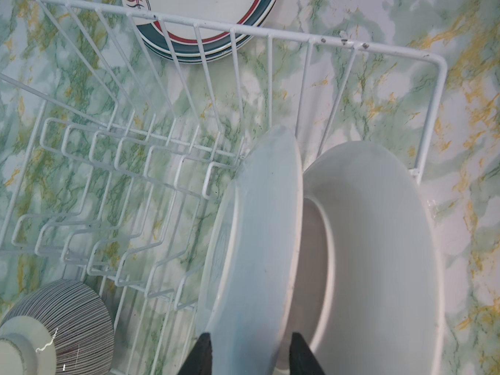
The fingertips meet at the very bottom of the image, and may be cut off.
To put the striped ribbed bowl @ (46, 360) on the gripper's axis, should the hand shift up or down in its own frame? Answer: Down.
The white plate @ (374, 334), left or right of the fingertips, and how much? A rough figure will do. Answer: Right by 5 cm.
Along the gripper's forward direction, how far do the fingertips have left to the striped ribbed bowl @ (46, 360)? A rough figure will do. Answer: 7 cm.
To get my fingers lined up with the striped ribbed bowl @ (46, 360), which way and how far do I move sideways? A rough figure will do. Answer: Left by 17 cm.
